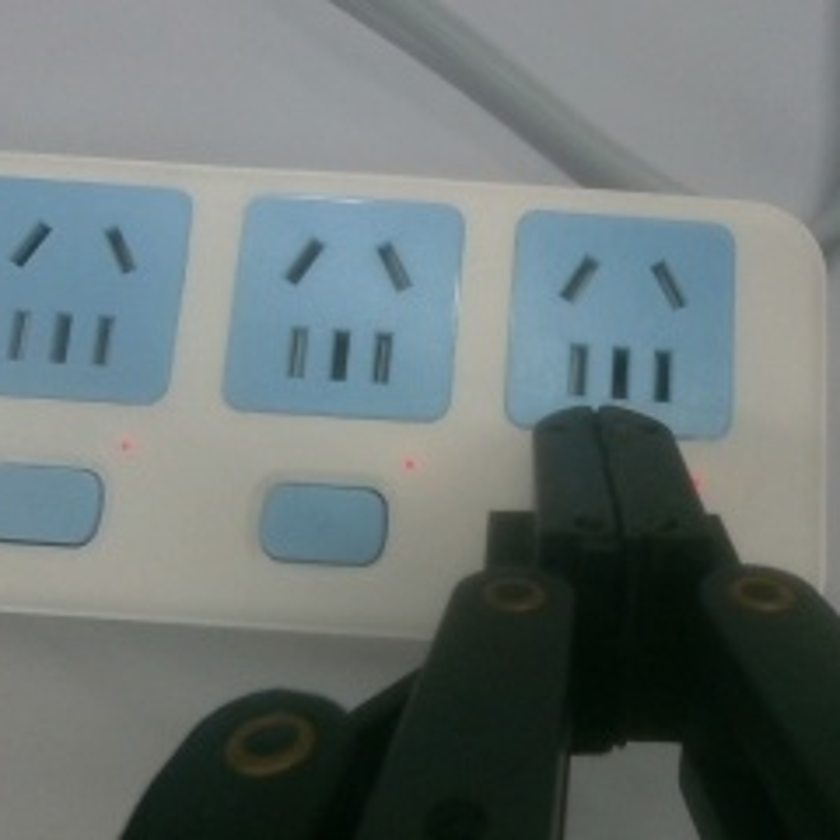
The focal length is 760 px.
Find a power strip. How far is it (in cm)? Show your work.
Position in the image: (176, 383)
Opposite edges: (288, 629), (316, 175)
Size in the image = √((316 - 288)² + (629 - 175)²) = 455 px
Physical size ≈ 7.0 cm
Distance = focal length · physical size / size in the image = 760 · 7.0 / 455 = 11.7 cm
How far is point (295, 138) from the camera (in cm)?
15.2
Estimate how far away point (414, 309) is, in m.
0.117
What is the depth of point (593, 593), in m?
0.078
